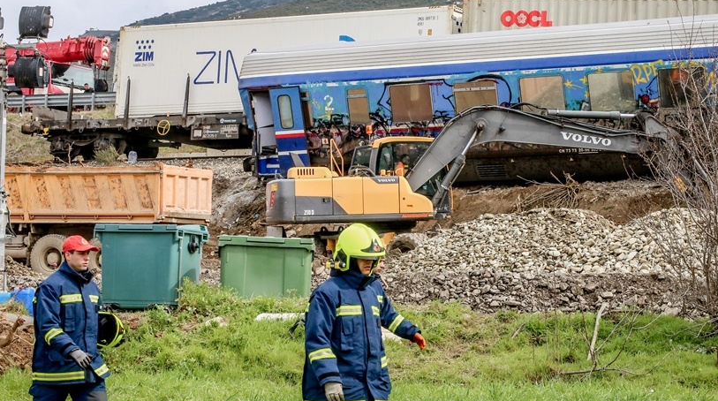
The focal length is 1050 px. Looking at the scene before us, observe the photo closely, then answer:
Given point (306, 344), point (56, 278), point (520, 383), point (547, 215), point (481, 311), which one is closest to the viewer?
point (306, 344)

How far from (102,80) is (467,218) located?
80.0 feet

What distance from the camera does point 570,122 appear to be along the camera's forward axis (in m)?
19.7

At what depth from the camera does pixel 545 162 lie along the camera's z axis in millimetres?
21353

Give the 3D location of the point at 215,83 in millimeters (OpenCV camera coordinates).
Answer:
(-4027, -3299, 29830)

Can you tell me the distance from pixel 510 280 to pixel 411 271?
218cm

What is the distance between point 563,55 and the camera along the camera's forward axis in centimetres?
2120

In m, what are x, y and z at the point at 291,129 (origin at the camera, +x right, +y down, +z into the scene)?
(-1.47, -1.56, 23.20)

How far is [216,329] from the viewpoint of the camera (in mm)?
12123

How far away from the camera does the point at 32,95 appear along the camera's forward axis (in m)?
39.8

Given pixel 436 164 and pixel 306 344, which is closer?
pixel 306 344

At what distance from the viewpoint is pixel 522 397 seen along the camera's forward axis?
336 inches

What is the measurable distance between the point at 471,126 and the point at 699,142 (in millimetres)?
7887

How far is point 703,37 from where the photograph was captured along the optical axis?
18.6m

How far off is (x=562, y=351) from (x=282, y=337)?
315 cm

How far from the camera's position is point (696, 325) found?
40.0 feet

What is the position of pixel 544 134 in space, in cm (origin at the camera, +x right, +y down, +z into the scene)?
(350, -124, 1974)

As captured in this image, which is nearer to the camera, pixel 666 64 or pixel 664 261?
pixel 664 261

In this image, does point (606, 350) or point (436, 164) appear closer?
point (606, 350)

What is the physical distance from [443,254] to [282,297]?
3.62 m

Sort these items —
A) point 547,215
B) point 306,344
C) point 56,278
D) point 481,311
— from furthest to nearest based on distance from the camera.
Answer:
point 547,215 → point 481,311 → point 56,278 → point 306,344

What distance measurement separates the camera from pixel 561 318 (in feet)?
41.5

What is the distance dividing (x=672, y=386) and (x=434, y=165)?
30.2 ft
